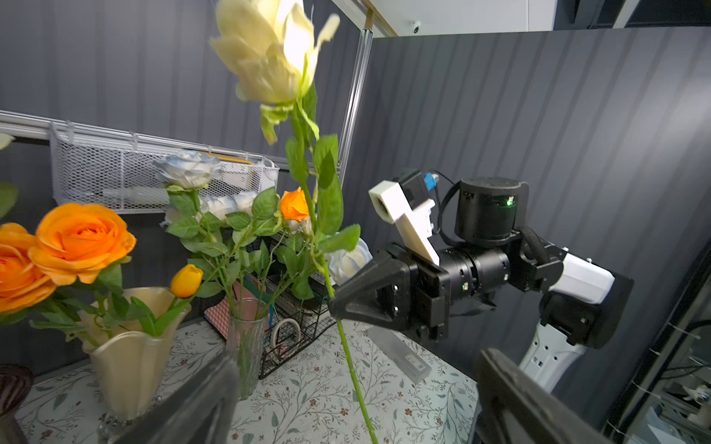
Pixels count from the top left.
- Give me the depth of the lone orange rose located at column 294, row 203. (in inches) Return JSON.
- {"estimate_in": 18.1}
- Which direction, left or right, aligns the end effector with the lone orange rose located at column 294, row 203? Return JSON.
- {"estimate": "left"}
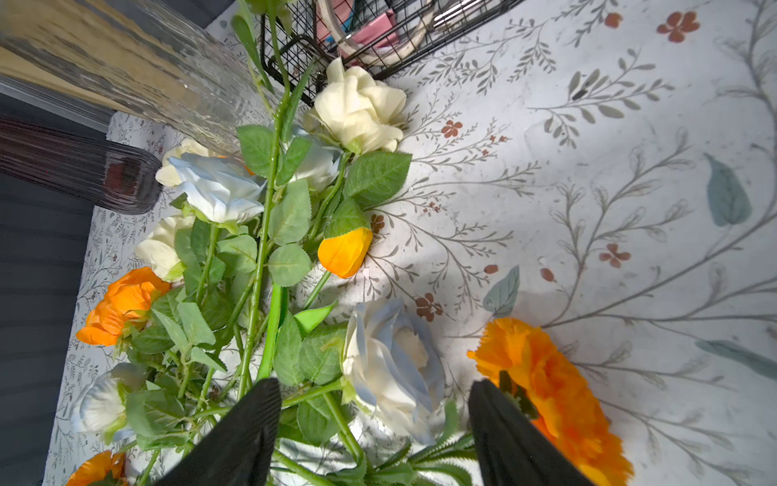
- Give me the depth of the orange marigold. (in inches) Return JSON.
- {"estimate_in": 4.7}
- Which direction, left or right, aligns the end effector with the orange marigold? Return JSON.
- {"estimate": "right"}
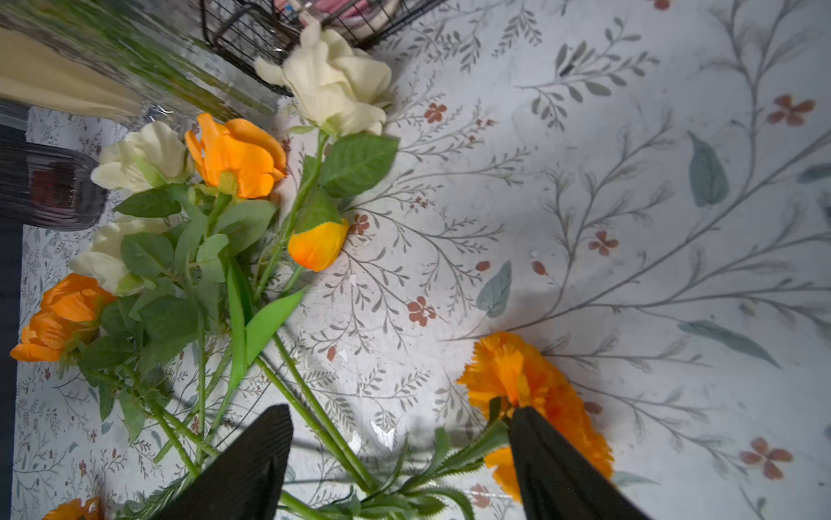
- Give me the depth of the marigold located at column 513, row 373. (in inches) Return JSON.
- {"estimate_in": 5.2}
- Which direction, left or right, aligns the end effector with the marigold located at column 513, row 373? Return JSON.
- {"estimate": "right"}
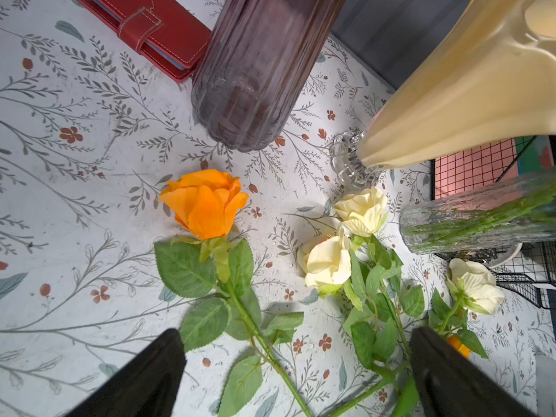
- Give me the depth of the red wallet located at column 161, row 25. (in inches) Return JSON.
- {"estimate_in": 9.4}
- Which direction, left or right, aligns the end effector with the red wallet located at column 161, row 25? Return JSON.
- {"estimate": "left"}
